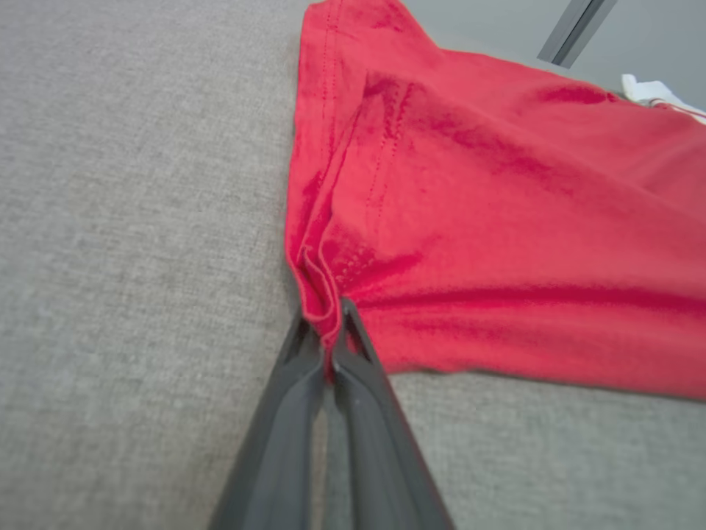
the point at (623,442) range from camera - 10.5 centimetres
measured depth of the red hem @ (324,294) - 10.1 centimetres
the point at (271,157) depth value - 13.6 centimetres
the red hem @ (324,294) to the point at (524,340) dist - 6.5 centimetres
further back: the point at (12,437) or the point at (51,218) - the point at (51,218)
